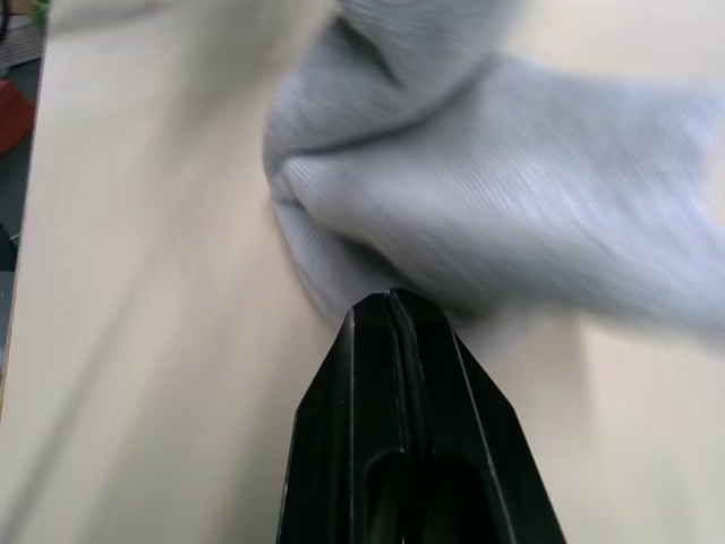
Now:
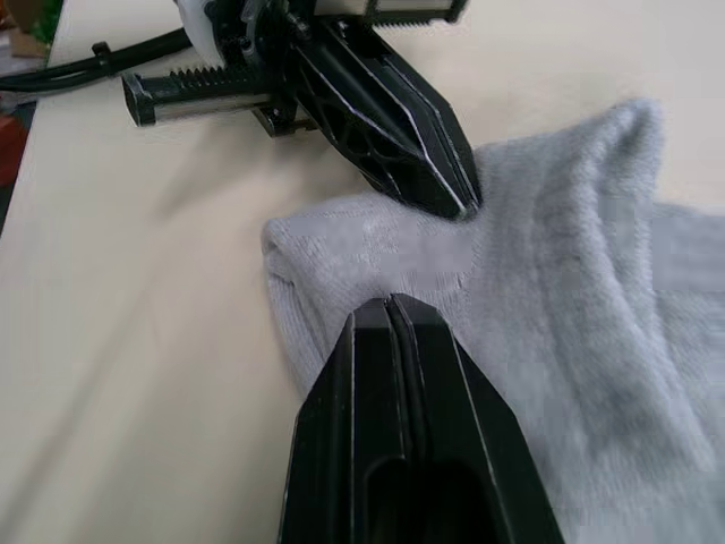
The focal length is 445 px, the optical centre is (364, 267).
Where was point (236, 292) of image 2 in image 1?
[249, 225]
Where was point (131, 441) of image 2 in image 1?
[167, 353]
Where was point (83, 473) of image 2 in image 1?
[128, 380]
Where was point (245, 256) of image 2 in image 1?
[255, 193]
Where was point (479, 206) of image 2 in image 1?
moved
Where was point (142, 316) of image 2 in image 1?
[165, 251]
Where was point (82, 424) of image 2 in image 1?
[122, 342]
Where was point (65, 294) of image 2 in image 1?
[93, 235]
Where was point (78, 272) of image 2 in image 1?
[103, 216]
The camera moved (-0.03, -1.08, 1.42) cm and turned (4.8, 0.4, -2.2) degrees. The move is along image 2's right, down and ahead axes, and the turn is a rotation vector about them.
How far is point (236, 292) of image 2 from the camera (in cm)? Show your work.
In image 1: (249, 225)
Lens distortion: small
Corrected for the turn = (249, 225) rotated by (-4.8, -0.4, 2.2) degrees = (247, 258)
Parallax in y = 258 - 292 = -34 px
Pixels from centre = 258 - 267 = -9 px
Depth = (focal length * move down - pixels from centre * move ahead) / parallax = (445 * (-1.08) - (-9) * 1.42) / (-34) = (-480.6 - (-12.78)) / (-34) = -467.82 / (-34) = 13.8 cm
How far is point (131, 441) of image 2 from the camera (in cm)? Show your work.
In image 1: (167, 353)
Lens distortion: small
Corrected for the turn = (167, 353) rotated by (-4.8, -0.4, 2.2) degrees = (155, 385)
Parallax in y = 385 - 441 = -56 px
Pixels from centre = 385 - 267 = 118 px
Depth = (focal length * move down - pixels from centre * move ahead) / parallax = (445 * (-1.08) - 118 * 1.42) / (-56) = (-480.6 - 167.56) / (-56) = -648.16 / (-56) = 11.6 cm
